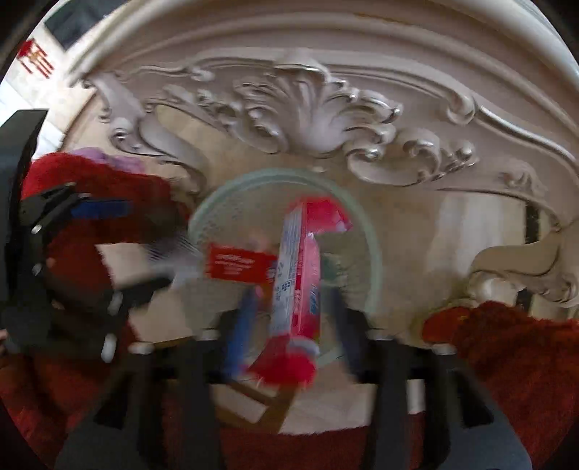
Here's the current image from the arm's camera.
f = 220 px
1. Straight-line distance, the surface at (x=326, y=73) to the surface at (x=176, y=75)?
Approx. 155 millimetres.
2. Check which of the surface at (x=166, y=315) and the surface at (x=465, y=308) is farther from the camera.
The surface at (x=166, y=315).
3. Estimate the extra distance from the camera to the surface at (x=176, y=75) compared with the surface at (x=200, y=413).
Approx. 107 millimetres.
